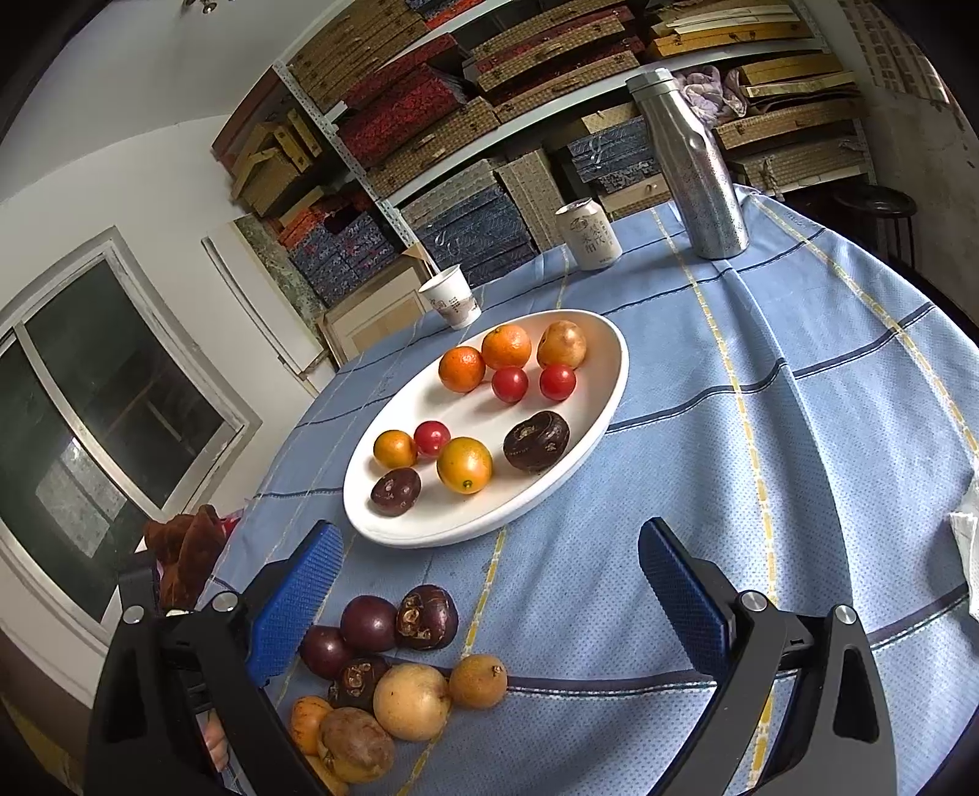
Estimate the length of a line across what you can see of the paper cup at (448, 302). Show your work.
True span ≈ 6.1 cm
Endpoints: (436, 310), (470, 288)
Span in the image = √((470 − 436)² + (310 − 288)²) = 40 px
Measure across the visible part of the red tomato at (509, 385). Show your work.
True span ≈ 3.0 cm
Endpoints: (509, 366), (509, 403)
Span in the image = 403 − 366 = 37 px
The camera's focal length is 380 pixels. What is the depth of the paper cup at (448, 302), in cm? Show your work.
Distance = focal length × true span ÷ span in the image = 380 × 6.1 ÷ 40 = 58.0 cm
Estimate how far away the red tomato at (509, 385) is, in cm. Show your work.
Distance = focal length × true span ÷ span in the image = 380 × 3.0 ÷ 37 = 30.8 cm
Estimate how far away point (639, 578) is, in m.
0.159
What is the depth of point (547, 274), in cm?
54.3
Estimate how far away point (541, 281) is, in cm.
53.3
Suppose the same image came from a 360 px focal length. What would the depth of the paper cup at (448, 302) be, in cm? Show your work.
Distance = focal length × true span ÷ span in the image = 360 × 6.1 ÷ 40 = 54.9 cm
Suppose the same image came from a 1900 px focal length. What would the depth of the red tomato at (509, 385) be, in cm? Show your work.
Distance = focal length × true span ÷ span in the image = 1900 × 3.0 ÷ 37 = 154.1 cm
